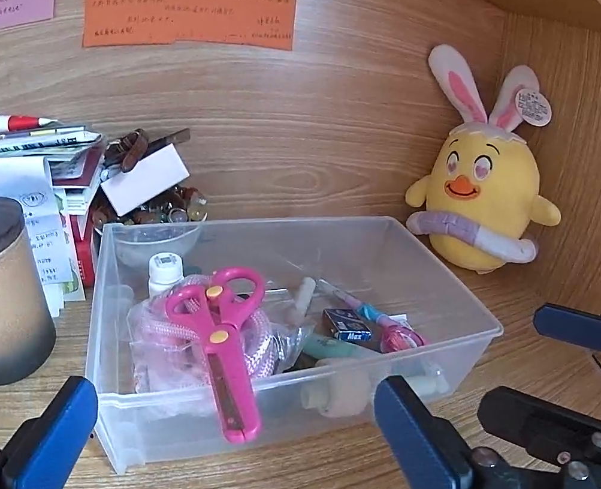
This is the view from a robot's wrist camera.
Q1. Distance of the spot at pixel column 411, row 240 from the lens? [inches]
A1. 12.4

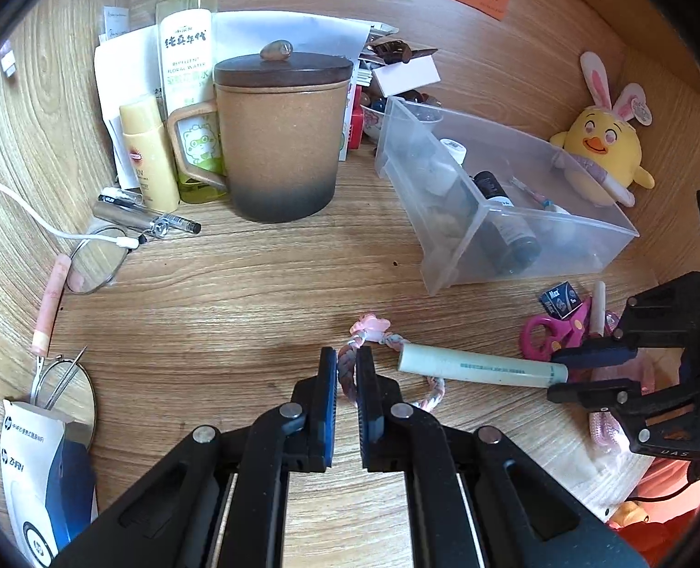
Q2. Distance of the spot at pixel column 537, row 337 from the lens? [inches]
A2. 6.8

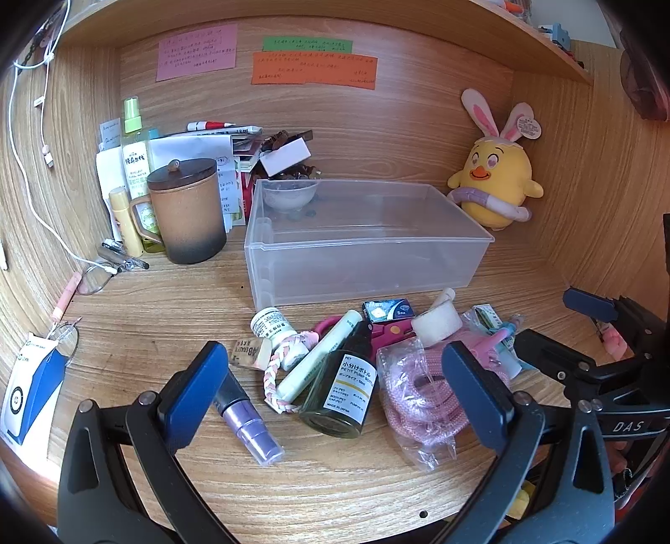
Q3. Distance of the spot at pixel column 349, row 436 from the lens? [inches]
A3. 5.6

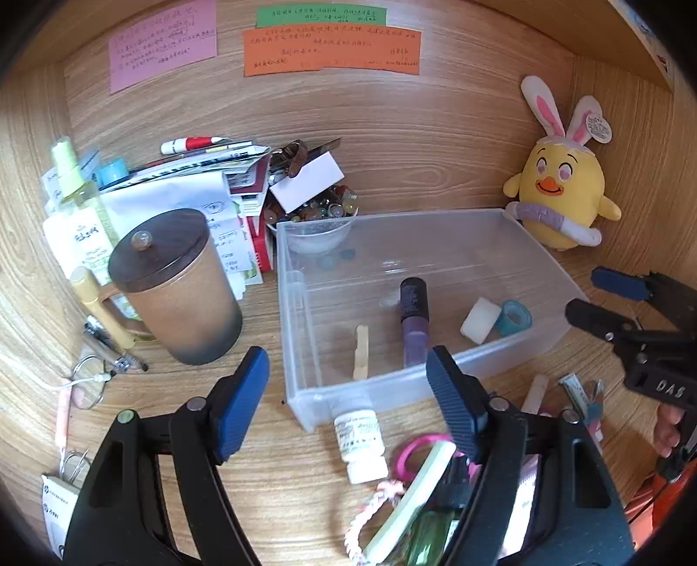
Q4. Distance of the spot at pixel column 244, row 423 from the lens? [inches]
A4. 3.0

